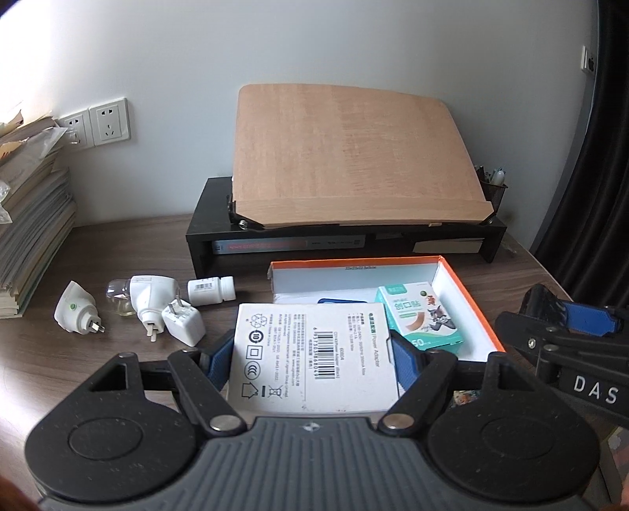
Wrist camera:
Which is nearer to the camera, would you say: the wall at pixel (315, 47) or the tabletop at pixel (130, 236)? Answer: wall
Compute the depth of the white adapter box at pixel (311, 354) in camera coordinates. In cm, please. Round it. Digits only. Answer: 12
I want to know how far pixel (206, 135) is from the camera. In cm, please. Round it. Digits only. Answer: 45
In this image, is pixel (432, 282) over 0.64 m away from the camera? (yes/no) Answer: no
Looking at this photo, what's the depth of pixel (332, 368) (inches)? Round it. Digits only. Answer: 5
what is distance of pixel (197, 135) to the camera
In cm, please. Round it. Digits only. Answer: 45
